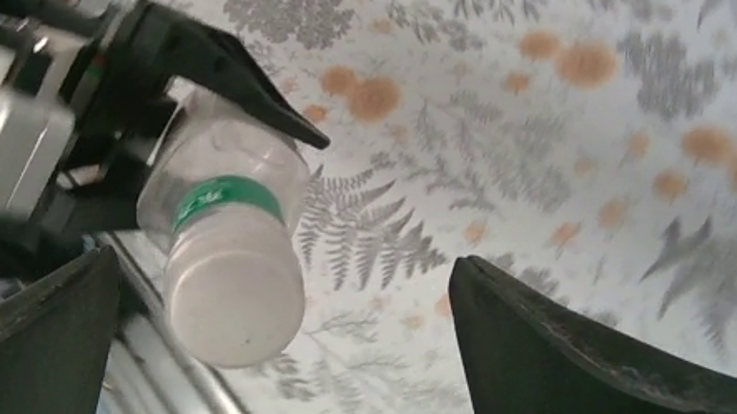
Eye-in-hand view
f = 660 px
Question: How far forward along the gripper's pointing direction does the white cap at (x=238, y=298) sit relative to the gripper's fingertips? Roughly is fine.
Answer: 1 cm along the approach axis.

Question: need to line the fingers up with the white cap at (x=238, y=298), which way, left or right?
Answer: Left for the white cap at (x=238, y=298).

